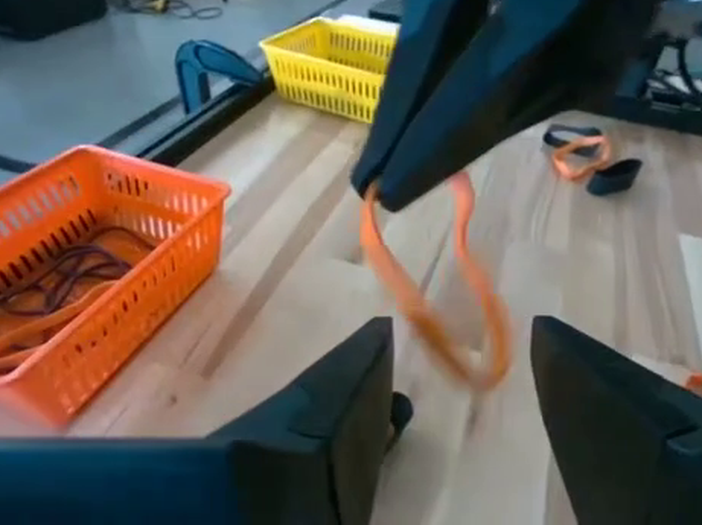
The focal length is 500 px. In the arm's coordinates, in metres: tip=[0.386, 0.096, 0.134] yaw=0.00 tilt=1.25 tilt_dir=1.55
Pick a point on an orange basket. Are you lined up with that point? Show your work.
Orange basket: at (96, 189)
Spot straight below the gripper: below the image
Offset right in the image ≈ -0.216 m
Offset up in the image ≈ 0.199 m
Image right, in the arm's axes = (cos(yaw), sin(yaw)) = (cos(0.00), sin(0.00)) = (1.000, 0.000)
Image up, in the arm's axes = (-sin(yaw), cos(yaw)) = (0.000, 1.000)
Move = offset right * image right + offset up * image up = -0.216 * (1.000, 0.000) + 0.199 * (0.000, 1.000) = (-0.216, 0.199) m
Target = tip + move = (0.386, 0.096) + (-0.216, 0.199) = (0.170, 0.295) m
Length of the move = sqrt((-0.216)^2 + 0.199^2) = 0.294 m
Lined up (within 0.02 m)? 0.294 >= 0.02, so no
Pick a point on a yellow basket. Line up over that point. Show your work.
Yellow basket: at (337, 67)
Spot straight below the gripper: below the image
Offset right in the image ≈ -0.087 m
Offset up in the image ≈ 0.390 m
Image right, in the arm's axes = (cos(yaw), sin(yaw)) = (cos(0.00), sin(0.00)) = (1.000, 0.000)
Image up, in the arm's axes = (-sin(yaw), cos(yaw)) = (0.000, 1.000)
Move = offset right * image right + offset up * image up = -0.087 * (1.000, 0.000) + 0.390 * (0.000, 1.000) = (-0.087, 0.390) m
Target = tip + move = (0.386, 0.096) + (-0.087, 0.390) = (0.299, 0.486) m
Length of the move = sqrt((-0.087)^2 + 0.390^2) = 0.400 m
Already lined up (within 0.02 m)? 0.400 >= 0.02, so no
